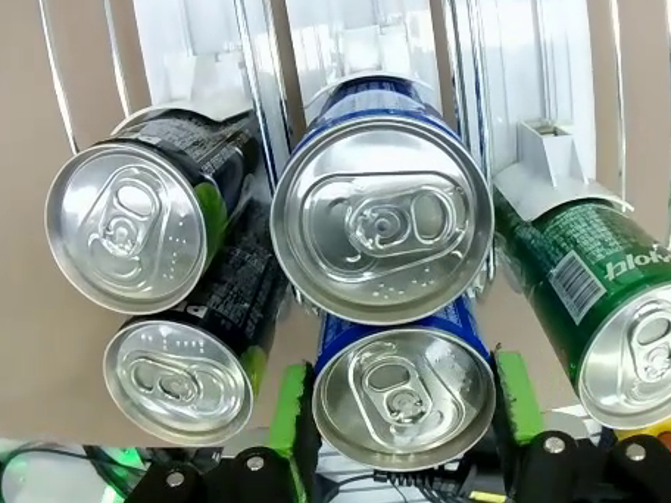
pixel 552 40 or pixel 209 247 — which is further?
pixel 552 40

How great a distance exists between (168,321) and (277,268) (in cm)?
7.5

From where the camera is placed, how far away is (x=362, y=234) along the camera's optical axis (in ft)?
0.40

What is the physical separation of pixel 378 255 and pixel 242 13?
160 millimetres

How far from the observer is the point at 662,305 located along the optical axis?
0.415ft

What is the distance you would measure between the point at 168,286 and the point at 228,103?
12.4cm

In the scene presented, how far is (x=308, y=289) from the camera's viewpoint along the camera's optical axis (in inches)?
5.02

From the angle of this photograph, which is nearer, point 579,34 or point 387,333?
point 387,333

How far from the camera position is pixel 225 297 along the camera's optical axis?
6.94 inches

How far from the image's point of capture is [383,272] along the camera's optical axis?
0.13m

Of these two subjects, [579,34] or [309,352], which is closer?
[579,34]

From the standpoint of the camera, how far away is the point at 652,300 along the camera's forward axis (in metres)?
0.13

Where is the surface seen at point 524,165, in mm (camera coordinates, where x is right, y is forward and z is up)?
(88, 236, 40)

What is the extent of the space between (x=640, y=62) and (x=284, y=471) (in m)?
0.25

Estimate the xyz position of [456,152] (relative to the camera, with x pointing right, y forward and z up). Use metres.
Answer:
(0.027, 0.116, 0.022)

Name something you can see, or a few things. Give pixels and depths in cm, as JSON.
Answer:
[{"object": "green can", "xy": [629, 325], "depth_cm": 12.9}, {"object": "blue can", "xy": [403, 397], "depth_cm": 14.2}]

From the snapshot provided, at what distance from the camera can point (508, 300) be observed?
28.7 cm

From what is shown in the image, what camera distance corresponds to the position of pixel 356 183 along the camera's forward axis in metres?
0.12
